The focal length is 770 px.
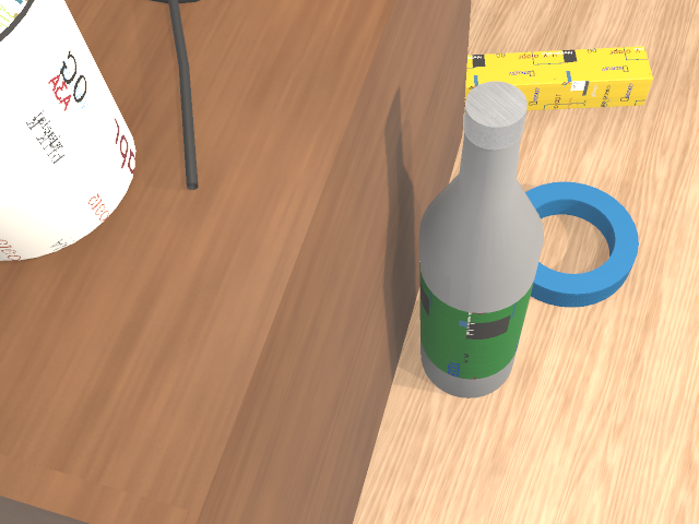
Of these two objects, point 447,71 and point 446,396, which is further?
point 446,396

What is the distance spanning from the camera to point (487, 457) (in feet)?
1.928

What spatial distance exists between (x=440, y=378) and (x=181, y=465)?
37.2 cm

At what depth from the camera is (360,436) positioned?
0.523m

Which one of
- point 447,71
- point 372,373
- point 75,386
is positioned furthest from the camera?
point 447,71

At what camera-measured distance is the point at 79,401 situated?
0.265 m

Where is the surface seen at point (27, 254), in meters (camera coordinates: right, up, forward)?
(-0.121, 0.003, 0.288)

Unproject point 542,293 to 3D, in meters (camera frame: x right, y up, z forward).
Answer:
(0.161, -0.026, 0.640)

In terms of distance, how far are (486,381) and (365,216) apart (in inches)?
9.75

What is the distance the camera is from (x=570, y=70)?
2.403 ft

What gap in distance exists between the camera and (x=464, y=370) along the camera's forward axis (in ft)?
1.858

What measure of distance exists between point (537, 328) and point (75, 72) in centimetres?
47.2

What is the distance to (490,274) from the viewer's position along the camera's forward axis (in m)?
0.449

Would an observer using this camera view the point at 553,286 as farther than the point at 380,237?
Yes

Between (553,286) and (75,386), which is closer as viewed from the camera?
(75,386)

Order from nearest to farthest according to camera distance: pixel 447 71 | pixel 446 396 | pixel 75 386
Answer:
pixel 75 386, pixel 447 71, pixel 446 396

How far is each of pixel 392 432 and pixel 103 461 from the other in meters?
0.376

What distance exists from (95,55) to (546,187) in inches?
17.39

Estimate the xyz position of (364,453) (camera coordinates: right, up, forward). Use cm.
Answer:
(1.1, -13.9, 55.5)

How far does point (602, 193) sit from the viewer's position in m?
0.674

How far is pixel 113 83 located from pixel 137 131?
0.033 m

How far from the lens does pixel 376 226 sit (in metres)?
0.423

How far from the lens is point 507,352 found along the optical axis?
1.823 ft
